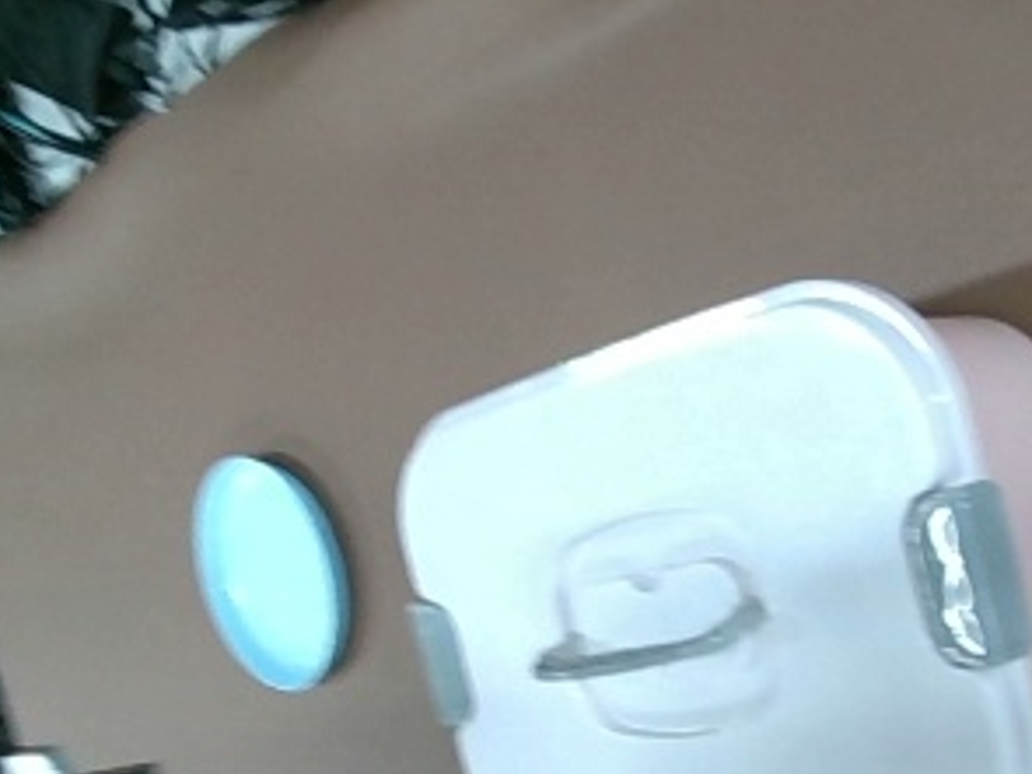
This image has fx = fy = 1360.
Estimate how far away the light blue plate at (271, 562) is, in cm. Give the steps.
Real size: about 18.6 cm
Opposite edges: (242, 455), (301, 689)
Apparent size = sqrt((301 - 242)^2 + (689 - 455)^2) = 241 px
Distance = focal length * real size / apparent size = 1360 * 18.6 / 241 = 105.0 cm
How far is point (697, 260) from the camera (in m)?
0.723
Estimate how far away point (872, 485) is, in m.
0.497
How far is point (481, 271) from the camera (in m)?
0.834
